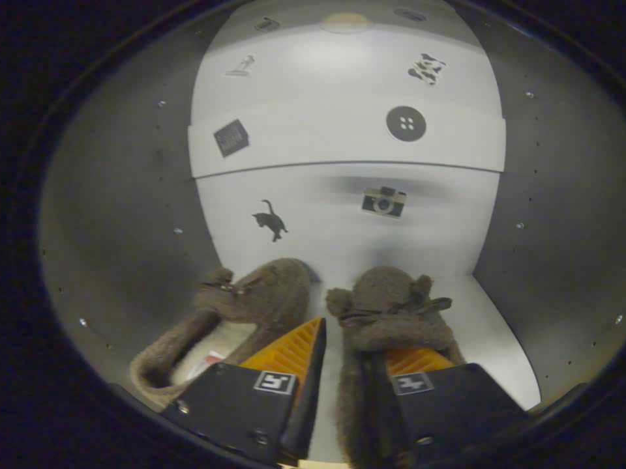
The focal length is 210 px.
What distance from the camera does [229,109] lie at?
0.168 metres

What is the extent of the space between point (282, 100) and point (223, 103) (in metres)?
0.065

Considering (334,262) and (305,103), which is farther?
(334,262)

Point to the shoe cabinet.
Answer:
(119, 215)

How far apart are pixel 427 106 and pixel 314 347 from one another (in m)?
0.236

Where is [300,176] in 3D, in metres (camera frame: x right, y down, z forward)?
(-0.013, -0.063, 0.197)

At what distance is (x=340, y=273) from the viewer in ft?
0.820

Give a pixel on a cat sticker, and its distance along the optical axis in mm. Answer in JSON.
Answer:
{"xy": [270, 221], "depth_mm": 225}

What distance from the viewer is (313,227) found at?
0.222 m

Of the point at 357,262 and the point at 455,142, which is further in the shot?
the point at 357,262

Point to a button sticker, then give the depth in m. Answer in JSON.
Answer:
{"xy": [406, 123], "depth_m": 0.155}

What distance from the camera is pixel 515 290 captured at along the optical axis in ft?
0.442

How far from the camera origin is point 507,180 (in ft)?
0.476

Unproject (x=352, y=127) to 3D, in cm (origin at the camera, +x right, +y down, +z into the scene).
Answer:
(3.1, -11.0, 16.6)

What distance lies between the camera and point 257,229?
0.232m

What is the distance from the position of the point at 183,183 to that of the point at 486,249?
357mm

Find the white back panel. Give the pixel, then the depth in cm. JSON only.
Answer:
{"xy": [340, 221], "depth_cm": 21.6}

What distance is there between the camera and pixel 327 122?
167mm

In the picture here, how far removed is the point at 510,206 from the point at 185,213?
339 mm

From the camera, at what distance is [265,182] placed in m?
0.204
